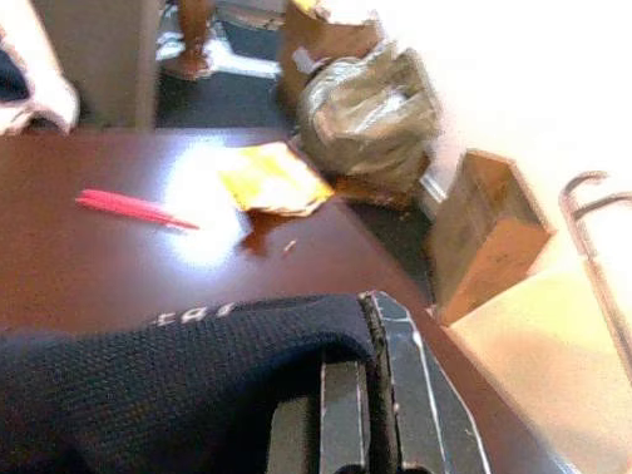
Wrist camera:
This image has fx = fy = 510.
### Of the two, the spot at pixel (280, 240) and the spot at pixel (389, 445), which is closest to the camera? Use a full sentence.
Between the spot at pixel (280, 240) and the spot at pixel (389, 445), the one more in the foreground is the spot at pixel (389, 445).

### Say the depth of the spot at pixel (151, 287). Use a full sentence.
The range from the camera to the spot at pixel (151, 287) is 46.2 centimeters.

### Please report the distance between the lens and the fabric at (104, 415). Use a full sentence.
The camera is separated from the fabric at (104, 415) by 7.1 centimeters.

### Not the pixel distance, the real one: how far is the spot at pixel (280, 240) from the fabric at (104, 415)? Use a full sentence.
The fabric at (104, 415) lies at a distance from the spot at pixel (280, 240) of about 50.0 centimeters.

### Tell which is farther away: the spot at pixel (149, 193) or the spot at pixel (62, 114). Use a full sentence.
Checking the spot at pixel (149, 193) against the spot at pixel (62, 114), the farther from the camera turns out to be the spot at pixel (62, 114).

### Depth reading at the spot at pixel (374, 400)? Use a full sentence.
The spot at pixel (374, 400) is at a depth of 7.4 centimeters.

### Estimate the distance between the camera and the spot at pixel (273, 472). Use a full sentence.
The camera is separated from the spot at pixel (273, 472) by 6.1 centimeters.

